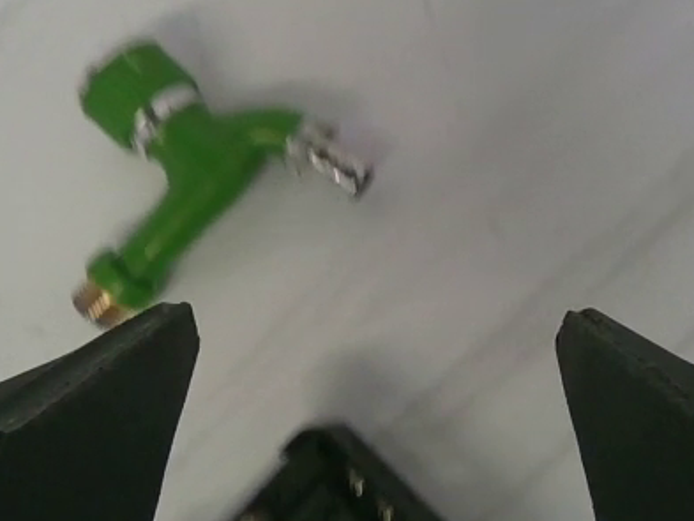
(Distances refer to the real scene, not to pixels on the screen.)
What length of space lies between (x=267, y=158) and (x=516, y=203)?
0.294 feet

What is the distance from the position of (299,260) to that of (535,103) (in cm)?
10.3

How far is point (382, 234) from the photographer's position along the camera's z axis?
24.9 centimetres

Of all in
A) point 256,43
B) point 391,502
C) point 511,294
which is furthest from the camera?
point 256,43

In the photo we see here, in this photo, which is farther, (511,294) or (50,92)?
(50,92)

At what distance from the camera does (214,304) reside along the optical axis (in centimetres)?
26.0

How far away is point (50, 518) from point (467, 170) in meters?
0.186

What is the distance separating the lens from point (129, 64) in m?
0.243

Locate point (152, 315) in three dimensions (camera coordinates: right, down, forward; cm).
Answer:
(-3.7, 1.0, 13.6)

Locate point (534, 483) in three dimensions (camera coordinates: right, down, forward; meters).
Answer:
(0.061, 0.072, 0.224)

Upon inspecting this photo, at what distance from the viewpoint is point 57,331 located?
0.274 m

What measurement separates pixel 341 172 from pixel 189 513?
5.16 inches

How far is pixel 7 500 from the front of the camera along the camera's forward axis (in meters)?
0.081

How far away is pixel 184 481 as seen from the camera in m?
0.252

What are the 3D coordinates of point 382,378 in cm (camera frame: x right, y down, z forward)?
(1.2, 4.1, 24.1)

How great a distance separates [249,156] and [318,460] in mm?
105

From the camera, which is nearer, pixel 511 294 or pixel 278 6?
pixel 511 294

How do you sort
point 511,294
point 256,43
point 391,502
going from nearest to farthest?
point 391,502 → point 511,294 → point 256,43

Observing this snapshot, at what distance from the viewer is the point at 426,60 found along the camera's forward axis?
0.256 metres

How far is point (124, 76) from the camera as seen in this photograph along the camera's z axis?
24.3 centimetres

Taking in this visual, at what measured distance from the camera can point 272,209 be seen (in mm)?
261

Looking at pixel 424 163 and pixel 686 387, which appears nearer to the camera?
pixel 686 387

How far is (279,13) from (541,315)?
0.154m
